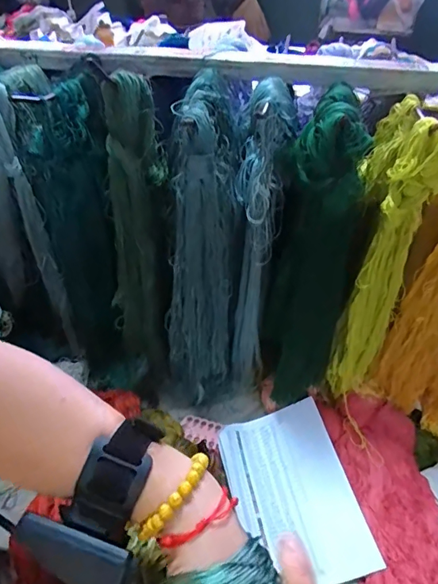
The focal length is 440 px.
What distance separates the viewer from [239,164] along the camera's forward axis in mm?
674

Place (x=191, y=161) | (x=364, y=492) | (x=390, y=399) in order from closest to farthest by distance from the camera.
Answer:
1. (x=191, y=161)
2. (x=364, y=492)
3. (x=390, y=399)

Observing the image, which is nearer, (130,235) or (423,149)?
(423,149)

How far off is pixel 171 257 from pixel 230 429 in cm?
36.2

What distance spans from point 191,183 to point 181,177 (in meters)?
0.017

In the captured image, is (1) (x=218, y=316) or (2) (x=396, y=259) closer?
(2) (x=396, y=259)

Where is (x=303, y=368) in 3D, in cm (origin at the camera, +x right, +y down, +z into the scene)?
(15.7, 14.2, 81.2)

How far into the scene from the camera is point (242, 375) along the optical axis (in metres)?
0.927

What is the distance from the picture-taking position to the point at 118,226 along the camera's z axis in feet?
2.387

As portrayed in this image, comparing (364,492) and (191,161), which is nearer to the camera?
(191,161)

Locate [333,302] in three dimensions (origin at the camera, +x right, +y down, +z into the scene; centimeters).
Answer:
(19.7, 1.7, 75.4)

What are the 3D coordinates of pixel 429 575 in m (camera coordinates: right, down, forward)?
(0.326, 0.438, 0.677)

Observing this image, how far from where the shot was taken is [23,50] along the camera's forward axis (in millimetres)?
684

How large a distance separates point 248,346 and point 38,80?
59.2 cm

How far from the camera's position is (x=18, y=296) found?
2.857ft

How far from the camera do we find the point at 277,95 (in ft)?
1.963

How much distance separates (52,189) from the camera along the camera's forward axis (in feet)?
2.292

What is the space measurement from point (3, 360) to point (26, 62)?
58.5cm

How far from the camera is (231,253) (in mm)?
716

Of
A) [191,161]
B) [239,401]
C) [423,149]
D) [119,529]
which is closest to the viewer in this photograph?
[119,529]

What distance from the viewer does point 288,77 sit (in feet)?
2.123

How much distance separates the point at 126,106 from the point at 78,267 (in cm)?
30.5

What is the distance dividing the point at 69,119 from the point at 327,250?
43.0 centimetres
